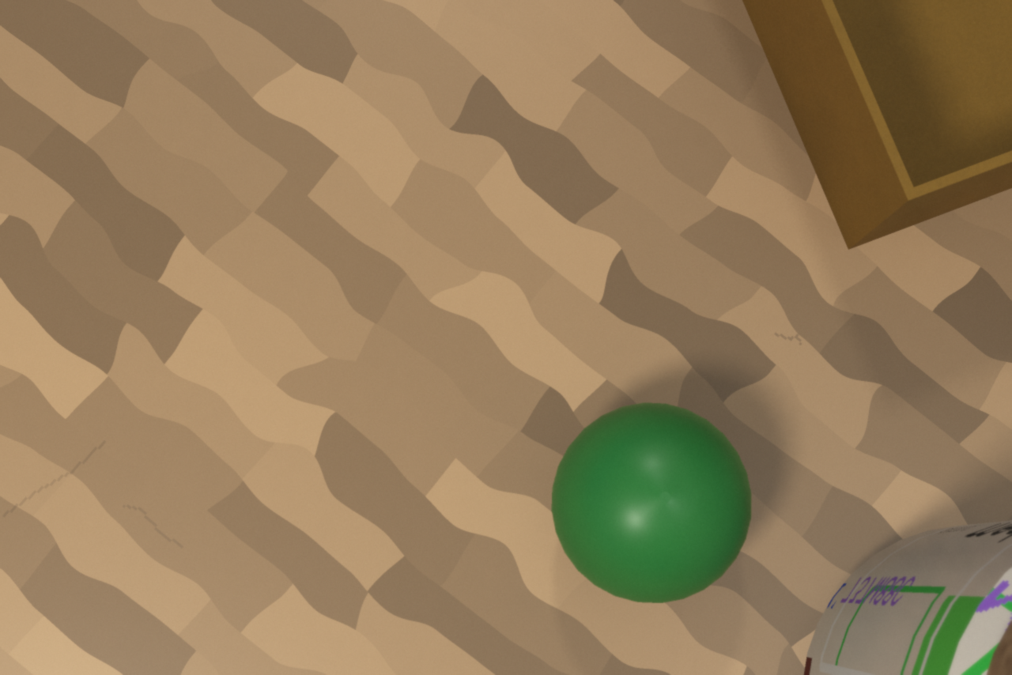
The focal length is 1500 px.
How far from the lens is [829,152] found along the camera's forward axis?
12.56 inches

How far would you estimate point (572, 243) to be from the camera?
0.33 m

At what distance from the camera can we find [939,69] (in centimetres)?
33.4

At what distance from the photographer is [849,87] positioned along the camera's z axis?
0.29m

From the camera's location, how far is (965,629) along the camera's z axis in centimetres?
22.5

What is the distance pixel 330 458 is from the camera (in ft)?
1.05

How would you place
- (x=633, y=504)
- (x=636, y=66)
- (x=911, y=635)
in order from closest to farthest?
(x=911, y=635) → (x=633, y=504) → (x=636, y=66)

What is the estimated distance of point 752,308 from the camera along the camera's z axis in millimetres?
327

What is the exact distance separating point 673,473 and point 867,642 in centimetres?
4.6

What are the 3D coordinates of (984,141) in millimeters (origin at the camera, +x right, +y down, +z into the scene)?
(106, -43, 332)

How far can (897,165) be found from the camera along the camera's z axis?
288 millimetres

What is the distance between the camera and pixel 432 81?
333 millimetres

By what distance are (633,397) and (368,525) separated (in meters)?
0.06

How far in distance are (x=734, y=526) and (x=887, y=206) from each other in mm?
71

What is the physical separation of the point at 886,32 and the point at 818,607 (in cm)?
12.8

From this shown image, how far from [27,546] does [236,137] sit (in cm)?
9.8

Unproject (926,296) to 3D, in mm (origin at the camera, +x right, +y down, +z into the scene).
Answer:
(92, -9, 329)

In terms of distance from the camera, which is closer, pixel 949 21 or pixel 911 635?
pixel 911 635

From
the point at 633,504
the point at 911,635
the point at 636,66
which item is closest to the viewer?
the point at 911,635

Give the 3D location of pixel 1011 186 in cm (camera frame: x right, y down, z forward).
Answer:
(11.2, -3.3, 33.1)

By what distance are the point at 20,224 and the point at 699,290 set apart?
0.486 feet

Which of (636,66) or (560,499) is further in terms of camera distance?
(636,66)
